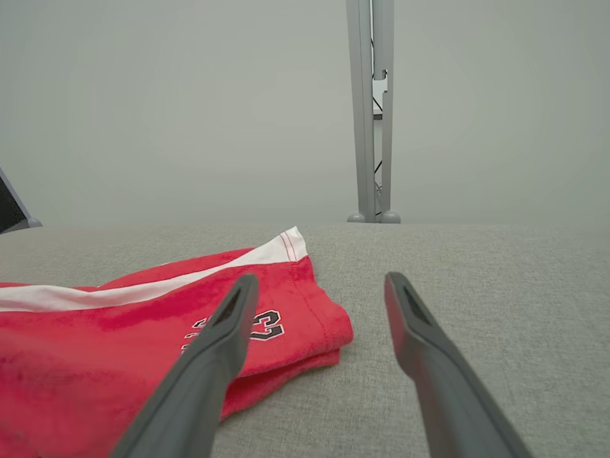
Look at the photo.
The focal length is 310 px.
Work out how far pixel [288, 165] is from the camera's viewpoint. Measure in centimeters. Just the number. 65.7
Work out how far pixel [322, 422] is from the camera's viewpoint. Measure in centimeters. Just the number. 15.7
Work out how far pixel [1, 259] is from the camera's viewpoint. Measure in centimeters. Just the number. 41.3
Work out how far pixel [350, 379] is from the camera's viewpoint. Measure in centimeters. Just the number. 17.7
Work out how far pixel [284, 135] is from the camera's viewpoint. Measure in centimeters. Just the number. 63.0
